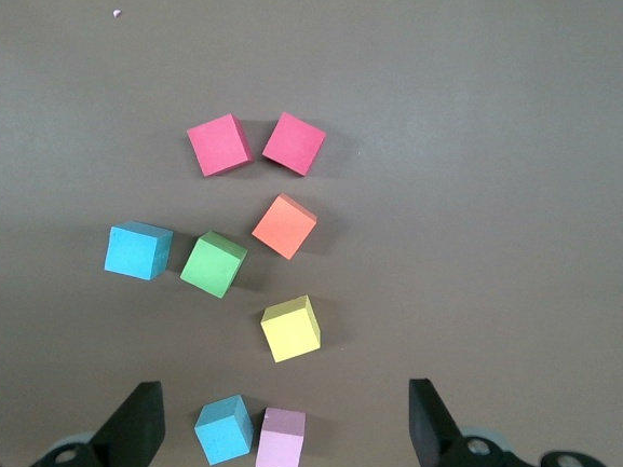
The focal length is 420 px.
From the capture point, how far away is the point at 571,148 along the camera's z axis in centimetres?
55.8

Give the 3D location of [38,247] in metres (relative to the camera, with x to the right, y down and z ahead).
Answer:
(-0.392, 0.020, 0.596)

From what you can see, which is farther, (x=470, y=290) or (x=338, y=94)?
(x=470, y=290)

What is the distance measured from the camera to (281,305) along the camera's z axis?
589 mm

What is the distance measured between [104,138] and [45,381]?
377 millimetres

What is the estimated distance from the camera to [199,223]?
589mm

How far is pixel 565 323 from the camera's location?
597 mm

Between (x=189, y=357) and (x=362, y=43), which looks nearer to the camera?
(x=362, y=43)

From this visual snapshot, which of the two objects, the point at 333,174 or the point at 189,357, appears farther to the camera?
the point at 189,357

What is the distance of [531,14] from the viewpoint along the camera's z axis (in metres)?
0.533

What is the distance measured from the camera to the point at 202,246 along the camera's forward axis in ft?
1.737

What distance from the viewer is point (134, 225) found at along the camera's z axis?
565 mm

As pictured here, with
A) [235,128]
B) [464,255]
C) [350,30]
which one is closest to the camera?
[235,128]

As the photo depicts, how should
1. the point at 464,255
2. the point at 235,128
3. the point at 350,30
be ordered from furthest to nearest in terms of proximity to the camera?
the point at 464,255 → the point at 350,30 → the point at 235,128

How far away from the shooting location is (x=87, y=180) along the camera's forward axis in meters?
0.581

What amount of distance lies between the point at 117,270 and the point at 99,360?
0.179 metres

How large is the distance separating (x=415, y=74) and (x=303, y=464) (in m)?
0.593

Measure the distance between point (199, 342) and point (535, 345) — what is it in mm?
492

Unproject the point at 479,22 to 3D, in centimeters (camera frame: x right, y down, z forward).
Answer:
(21.9, -27.5, 53.6)

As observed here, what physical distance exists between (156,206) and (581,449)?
73.0 cm

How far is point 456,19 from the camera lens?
537mm

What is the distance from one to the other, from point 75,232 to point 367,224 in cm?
41.5

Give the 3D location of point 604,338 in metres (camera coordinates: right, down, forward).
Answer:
(0.426, 0.153, 0.599)
